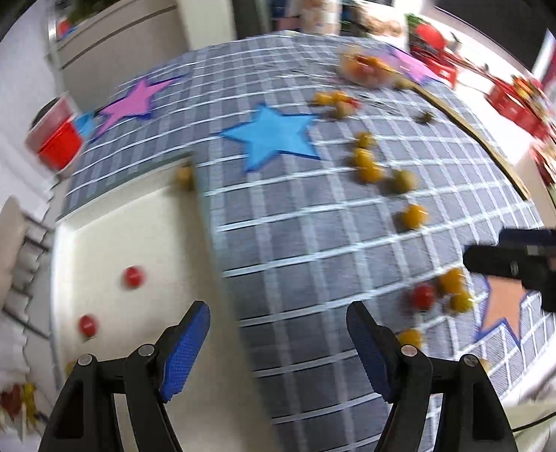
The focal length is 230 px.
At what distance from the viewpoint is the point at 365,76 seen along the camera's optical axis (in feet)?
0.952

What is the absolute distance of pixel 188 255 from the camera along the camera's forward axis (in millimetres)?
193

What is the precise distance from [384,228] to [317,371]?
0.140 meters

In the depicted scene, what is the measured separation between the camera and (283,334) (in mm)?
164

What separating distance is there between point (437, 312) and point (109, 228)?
35.2cm

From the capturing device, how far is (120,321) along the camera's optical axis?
0.165 metres

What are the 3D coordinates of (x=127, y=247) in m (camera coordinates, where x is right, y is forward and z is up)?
(-0.156, 0.201, -0.020)

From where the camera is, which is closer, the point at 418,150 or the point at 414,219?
the point at 414,219

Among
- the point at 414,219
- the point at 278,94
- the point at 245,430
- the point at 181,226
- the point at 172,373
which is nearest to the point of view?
the point at 172,373

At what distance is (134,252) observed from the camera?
0.197 meters

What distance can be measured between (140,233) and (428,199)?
0.310m

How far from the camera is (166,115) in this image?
0.301m

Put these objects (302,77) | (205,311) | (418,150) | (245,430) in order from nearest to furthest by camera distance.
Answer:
(205,311) → (245,430) → (418,150) → (302,77)

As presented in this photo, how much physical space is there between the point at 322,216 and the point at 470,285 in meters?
0.175

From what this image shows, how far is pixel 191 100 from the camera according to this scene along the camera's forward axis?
1.033 ft

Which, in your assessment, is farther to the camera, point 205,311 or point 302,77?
point 302,77

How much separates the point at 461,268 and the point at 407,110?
0.250m

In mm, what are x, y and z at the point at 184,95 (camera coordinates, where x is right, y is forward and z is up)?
(-161, 328, 230)

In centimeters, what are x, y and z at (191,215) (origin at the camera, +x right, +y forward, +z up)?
(-8.4, 21.3, 1.2)

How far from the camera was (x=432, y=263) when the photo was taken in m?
0.181

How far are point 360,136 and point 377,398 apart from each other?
10.32 inches

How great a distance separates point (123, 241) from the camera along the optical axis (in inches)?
8.05
